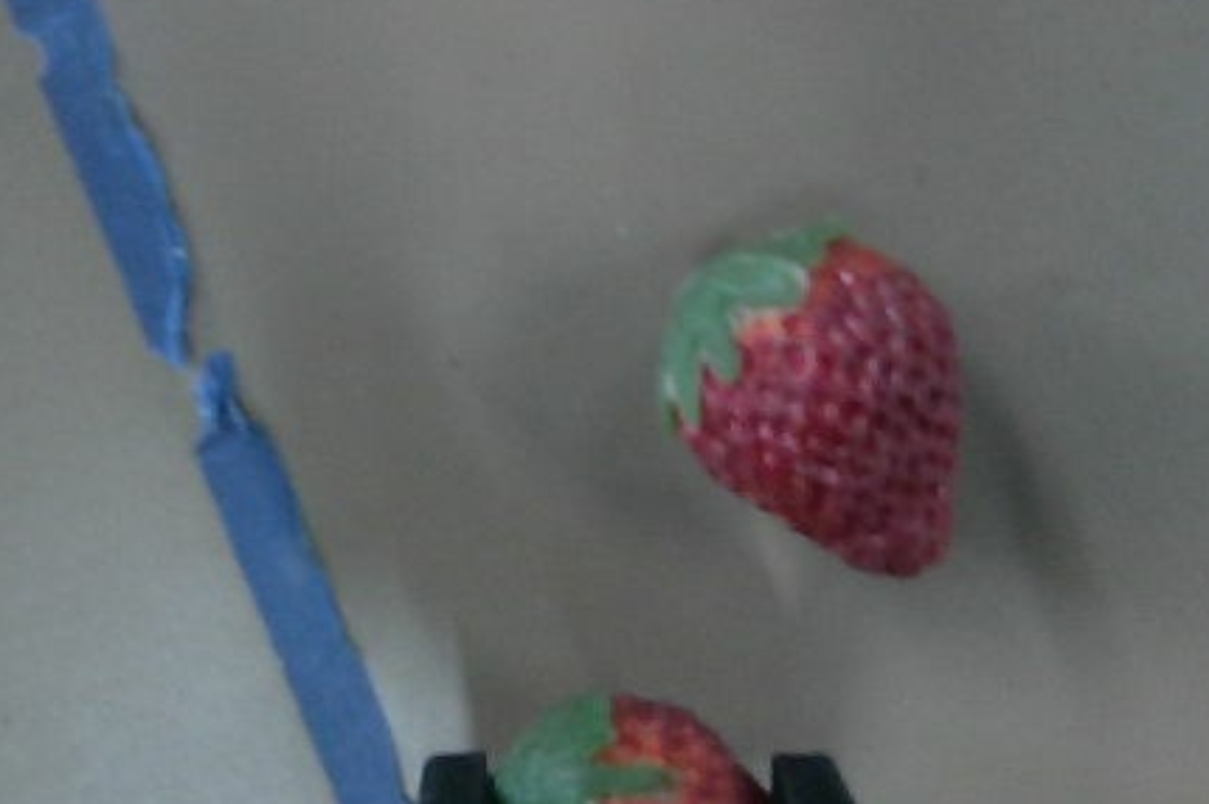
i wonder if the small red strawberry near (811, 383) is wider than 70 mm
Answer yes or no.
No
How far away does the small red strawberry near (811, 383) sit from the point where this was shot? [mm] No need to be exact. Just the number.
133
